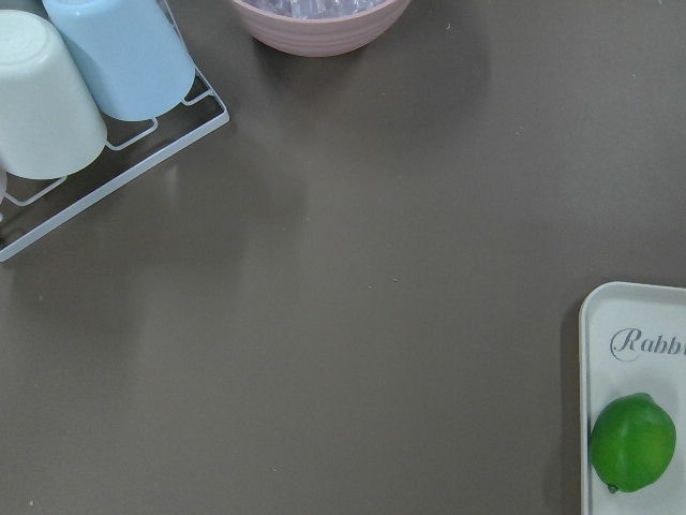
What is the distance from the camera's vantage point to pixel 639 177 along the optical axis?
0.444 metres

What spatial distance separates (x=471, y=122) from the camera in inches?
17.85

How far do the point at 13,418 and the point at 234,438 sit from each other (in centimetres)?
17.0

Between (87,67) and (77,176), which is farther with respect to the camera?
(77,176)

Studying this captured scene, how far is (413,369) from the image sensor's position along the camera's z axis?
0.397 metres

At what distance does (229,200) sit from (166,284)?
0.088 metres

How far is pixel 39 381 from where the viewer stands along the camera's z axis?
0.387 m

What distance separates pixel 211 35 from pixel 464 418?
0.408 meters

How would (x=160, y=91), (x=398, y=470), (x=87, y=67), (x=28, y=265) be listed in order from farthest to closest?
(x=28, y=265) → (x=398, y=470) → (x=160, y=91) → (x=87, y=67)

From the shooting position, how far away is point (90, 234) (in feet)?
1.372

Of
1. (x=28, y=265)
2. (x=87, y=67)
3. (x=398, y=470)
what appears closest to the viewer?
(x=87, y=67)

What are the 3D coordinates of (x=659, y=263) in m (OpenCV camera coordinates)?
(0.270, 0.002, 0.425)

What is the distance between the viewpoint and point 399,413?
1.273 ft

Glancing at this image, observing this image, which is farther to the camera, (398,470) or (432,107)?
(432,107)

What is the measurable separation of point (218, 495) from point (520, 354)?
0.844 ft

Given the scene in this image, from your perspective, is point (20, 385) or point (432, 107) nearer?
point (20, 385)

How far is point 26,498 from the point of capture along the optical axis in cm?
36.6

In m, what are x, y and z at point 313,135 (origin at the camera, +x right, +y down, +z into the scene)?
(-0.027, -0.112, 0.446)

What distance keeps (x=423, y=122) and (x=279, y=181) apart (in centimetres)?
14.2

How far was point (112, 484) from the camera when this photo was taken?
1.213ft

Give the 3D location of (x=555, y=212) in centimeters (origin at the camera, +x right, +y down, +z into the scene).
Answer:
(18.4, -4.1, 43.3)

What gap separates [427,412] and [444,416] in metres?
0.014

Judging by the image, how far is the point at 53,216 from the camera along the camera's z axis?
0.419m
